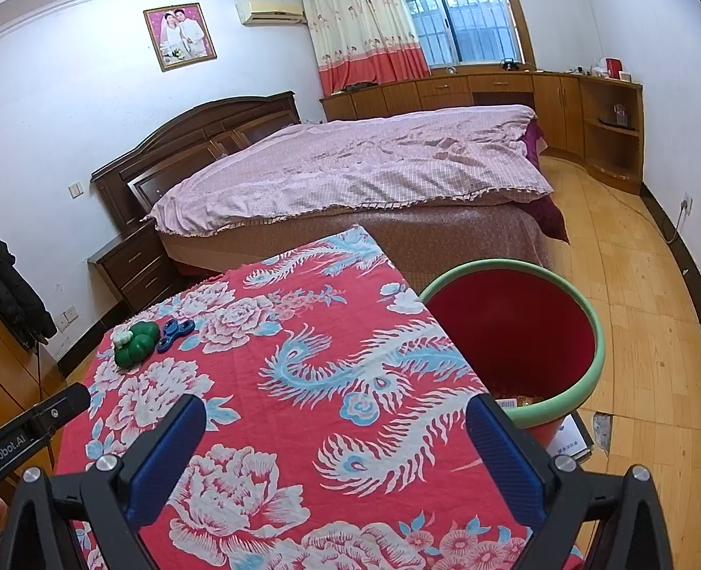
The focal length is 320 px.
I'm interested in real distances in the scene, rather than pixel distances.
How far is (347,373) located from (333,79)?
3.686m

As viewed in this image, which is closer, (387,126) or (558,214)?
(558,214)

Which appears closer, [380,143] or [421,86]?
[380,143]

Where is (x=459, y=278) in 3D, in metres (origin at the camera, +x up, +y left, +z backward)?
(0.011, -0.149, -0.416)

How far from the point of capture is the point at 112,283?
145.9 cm

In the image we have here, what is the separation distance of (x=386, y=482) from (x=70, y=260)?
2193 millimetres

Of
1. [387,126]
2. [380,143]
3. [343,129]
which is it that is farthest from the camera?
[343,129]

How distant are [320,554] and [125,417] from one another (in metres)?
0.311

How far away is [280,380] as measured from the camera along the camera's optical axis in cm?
30.6

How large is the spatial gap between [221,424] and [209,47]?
9.679 ft

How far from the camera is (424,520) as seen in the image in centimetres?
16.5

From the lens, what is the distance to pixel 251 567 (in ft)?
0.502

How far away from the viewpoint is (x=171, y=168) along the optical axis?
6.160 feet

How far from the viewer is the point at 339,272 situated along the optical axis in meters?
0.449

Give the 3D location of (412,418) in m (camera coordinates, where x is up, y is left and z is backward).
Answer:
(-0.107, -0.051, -0.237)

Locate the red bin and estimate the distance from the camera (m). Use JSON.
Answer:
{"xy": [591, 329], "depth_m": 0.282}

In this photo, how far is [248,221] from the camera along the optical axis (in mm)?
1151

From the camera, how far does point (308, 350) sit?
336 millimetres
